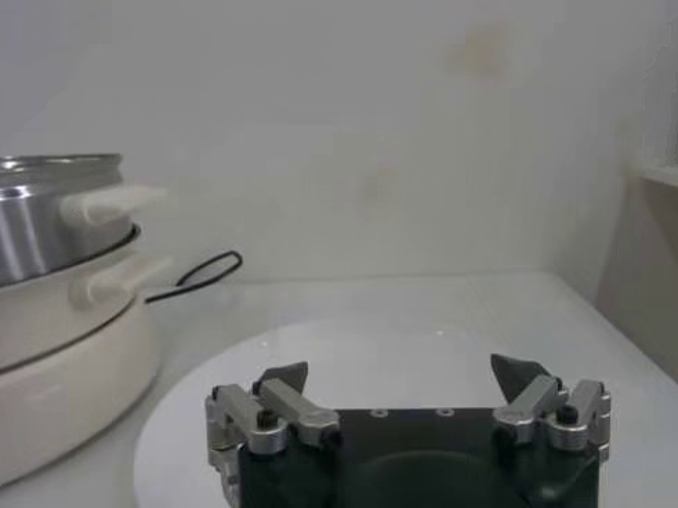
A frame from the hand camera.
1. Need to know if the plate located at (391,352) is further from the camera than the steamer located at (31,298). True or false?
true
